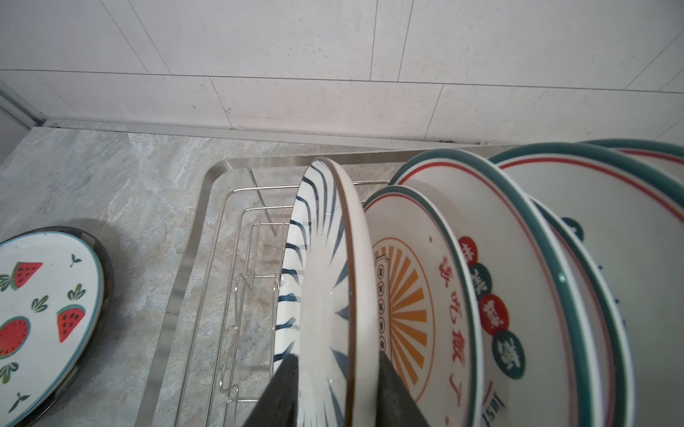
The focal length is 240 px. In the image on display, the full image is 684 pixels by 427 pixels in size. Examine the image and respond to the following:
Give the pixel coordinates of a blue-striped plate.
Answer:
[326, 295]

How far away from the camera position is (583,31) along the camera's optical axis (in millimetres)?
254

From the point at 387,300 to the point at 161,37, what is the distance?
16.41 inches

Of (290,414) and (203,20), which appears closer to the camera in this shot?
(290,414)

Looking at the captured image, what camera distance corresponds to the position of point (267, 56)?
0.321 metres

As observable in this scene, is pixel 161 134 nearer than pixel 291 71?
No

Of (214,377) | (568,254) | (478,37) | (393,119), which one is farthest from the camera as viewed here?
(393,119)

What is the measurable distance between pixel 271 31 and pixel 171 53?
15.3cm

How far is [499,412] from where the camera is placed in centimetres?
10.7

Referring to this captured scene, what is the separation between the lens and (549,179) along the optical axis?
0.136 metres

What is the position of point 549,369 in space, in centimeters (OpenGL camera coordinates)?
(7.5, -4.4, -8.1)

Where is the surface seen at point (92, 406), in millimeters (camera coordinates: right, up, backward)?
(-246, -170, -247)

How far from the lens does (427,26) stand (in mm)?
269

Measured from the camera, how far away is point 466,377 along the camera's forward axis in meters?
0.096

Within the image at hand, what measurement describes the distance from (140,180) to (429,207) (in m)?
0.425

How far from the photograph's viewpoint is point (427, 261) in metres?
0.139

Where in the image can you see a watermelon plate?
[41, 314]

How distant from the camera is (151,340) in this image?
0.270 metres

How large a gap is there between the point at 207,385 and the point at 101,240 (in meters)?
0.246
